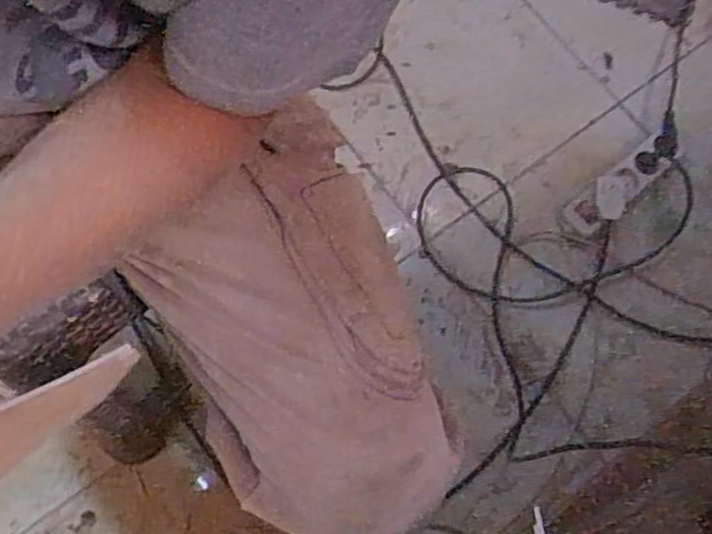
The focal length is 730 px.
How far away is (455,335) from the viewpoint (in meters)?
1.040

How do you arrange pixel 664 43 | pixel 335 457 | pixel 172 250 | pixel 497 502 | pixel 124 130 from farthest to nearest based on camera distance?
pixel 664 43 → pixel 497 502 → pixel 172 250 → pixel 335 457 → pixel 124 130

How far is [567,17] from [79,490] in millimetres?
1027

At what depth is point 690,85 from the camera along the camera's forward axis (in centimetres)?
114.8

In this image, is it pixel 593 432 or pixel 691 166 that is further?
pixel 691 166

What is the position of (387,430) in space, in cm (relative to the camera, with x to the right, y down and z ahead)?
(1.8, 9.6, 42.7)

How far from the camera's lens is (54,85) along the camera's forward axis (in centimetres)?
39.7

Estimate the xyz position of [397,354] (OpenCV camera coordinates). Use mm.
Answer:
(25, 54, 446)

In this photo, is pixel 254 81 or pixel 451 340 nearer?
pixel 254 81

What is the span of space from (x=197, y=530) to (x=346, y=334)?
2.027 ft

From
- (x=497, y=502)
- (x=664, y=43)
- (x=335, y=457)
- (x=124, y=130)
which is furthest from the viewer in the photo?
(x=664, y=43)

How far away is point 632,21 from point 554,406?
63.6 cm

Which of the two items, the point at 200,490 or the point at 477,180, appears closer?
the point at 200,490

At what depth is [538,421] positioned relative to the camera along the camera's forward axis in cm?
110.7

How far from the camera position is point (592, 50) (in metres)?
1.185

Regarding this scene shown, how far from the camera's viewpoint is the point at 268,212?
1.498 ft

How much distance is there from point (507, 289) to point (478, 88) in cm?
32.5

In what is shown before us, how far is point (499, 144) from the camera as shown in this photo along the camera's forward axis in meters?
1.131

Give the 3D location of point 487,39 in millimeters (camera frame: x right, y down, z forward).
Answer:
(209, -364, 1160)

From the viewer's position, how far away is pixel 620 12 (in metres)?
1.194

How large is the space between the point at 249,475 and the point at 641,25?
1.030 m

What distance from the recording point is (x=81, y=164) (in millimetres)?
332

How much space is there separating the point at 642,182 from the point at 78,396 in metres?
0.860
